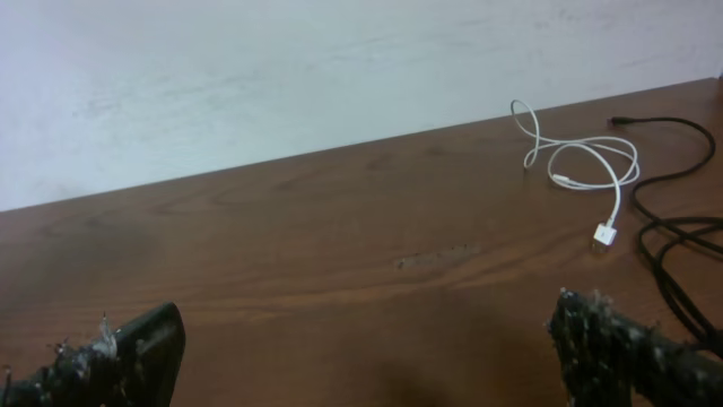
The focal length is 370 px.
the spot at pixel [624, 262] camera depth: 30.5 centimeters
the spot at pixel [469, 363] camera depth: 25.7 centimeters
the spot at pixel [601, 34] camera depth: 53.9 centimeters
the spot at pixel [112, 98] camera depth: 57.6 centimeters
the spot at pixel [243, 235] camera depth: 45.2 centimeters
